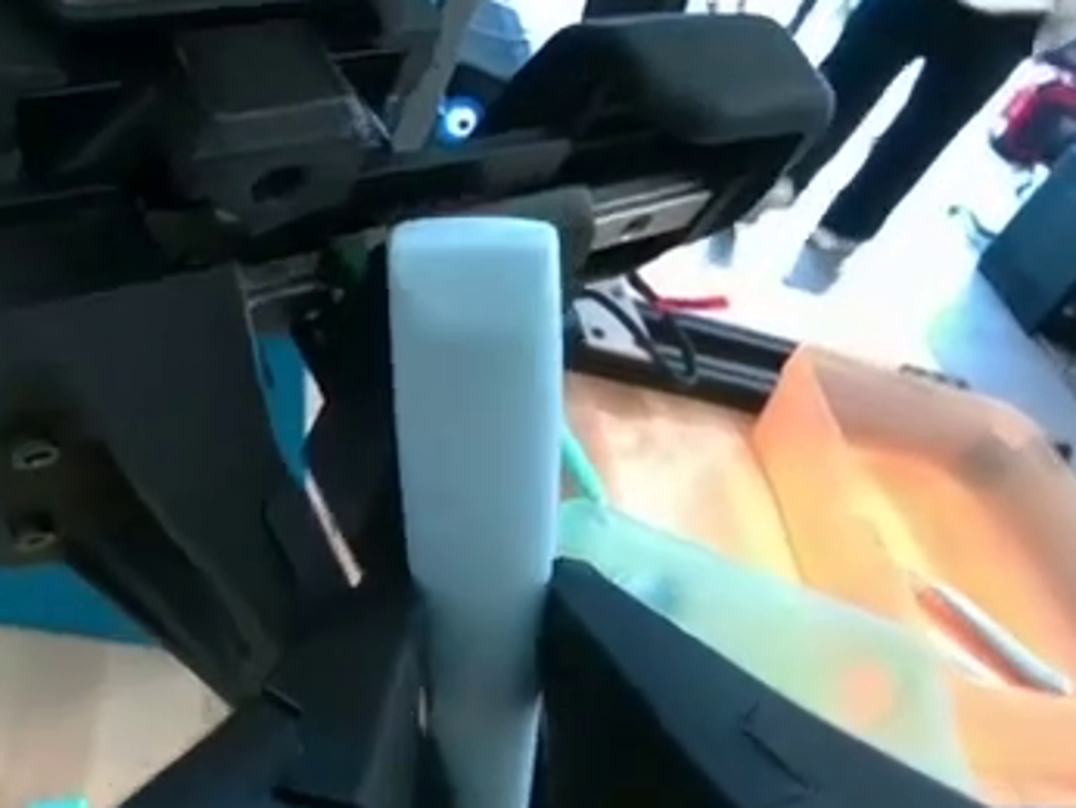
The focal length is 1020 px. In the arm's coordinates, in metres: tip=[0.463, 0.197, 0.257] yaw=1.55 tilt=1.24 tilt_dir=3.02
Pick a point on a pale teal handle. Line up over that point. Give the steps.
Pale teal handle: pixel (468, 607)
Spot straight below the gripper: (505, 620)
Gap right in the picture ≈ -0.007 m
Gap up in the picture ≈ -0.007 m
Picture right, in the arm's axes = (cos(yaw), sin(yaw)) = (cos(1.55), sin(1.55)) = (0.021, 1.000)
Picture up, in the arm's axes = (-sin(yaw), cos(yaw)) = (-1.000, 0.021)
Move = gap right × picture right + gap up × picture up = -0.007 × (0.021, 1.000) + (-0.007) × (-1.000, 0.021) = (0.007, -0.007) m
Target = tip + move = (0.463, 0.197) + (0.007, -0.007) = (0.470, 0.190) m
Distance to move = √(0.007² + (-0.007)²) = 0.010 m
Lined up already (within 0.02 m)? 0.010 < 0.02, so yes
